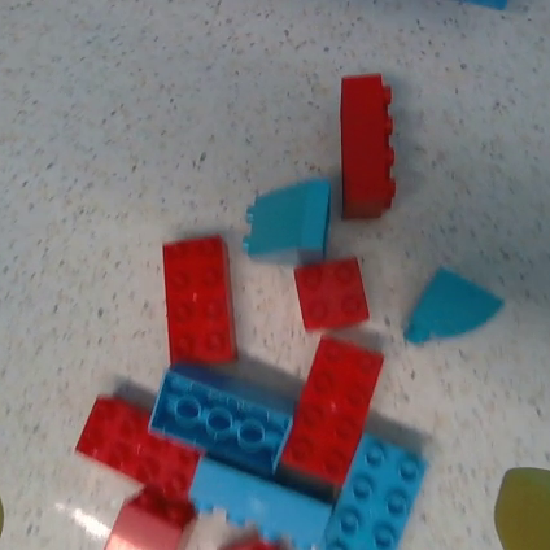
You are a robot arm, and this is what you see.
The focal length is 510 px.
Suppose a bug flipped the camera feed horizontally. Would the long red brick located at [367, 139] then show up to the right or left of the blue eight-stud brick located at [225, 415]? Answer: Left
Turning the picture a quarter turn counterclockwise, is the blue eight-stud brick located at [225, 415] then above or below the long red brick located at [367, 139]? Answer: Below
